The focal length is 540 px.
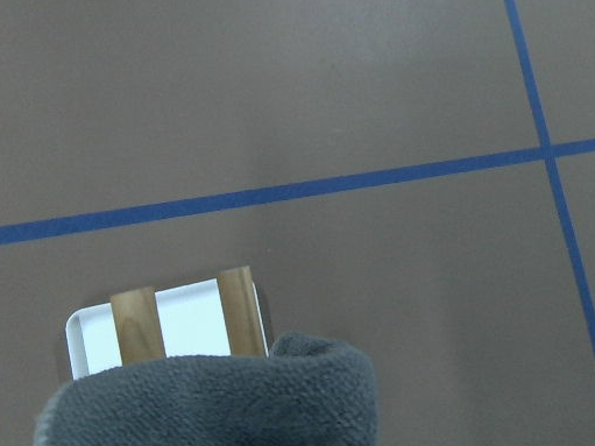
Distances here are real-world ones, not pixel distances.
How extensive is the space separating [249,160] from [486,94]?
193mm

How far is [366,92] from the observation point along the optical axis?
1.236 ft

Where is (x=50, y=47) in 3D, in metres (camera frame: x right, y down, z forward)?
(-0.147, -0.105, 0.322)

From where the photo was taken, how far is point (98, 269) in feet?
1.02

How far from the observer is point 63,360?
299mm

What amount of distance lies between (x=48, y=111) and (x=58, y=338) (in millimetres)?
130

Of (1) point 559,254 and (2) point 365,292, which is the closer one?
(2) point 365,292

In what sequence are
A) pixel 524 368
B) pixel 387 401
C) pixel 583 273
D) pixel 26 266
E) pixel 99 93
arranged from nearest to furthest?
pixel 26 266 < pixel 99 93 < pixel 387 401 < pixel 524 368 < pixel 583 273

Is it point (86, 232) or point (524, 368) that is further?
point (524, 368)

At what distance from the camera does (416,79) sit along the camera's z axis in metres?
0.39

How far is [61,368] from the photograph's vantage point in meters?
0.30

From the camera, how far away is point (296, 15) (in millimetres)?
371

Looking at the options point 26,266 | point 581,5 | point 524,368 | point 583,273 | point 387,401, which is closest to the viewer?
point 26,266

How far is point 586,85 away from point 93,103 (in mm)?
378

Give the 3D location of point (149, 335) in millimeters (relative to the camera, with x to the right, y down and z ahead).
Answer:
(-50, 38, 184)

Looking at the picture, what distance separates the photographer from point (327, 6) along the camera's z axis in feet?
1.24

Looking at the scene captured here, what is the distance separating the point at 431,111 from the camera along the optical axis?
390 millimetres

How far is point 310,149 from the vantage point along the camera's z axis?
0.36 m

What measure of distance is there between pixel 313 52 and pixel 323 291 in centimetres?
16.3

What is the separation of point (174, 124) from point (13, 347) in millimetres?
154

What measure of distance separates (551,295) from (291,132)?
0.736 feet

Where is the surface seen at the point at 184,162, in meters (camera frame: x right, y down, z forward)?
(-0.069, -0.037, 0.334)

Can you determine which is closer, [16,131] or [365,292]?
[16,131]
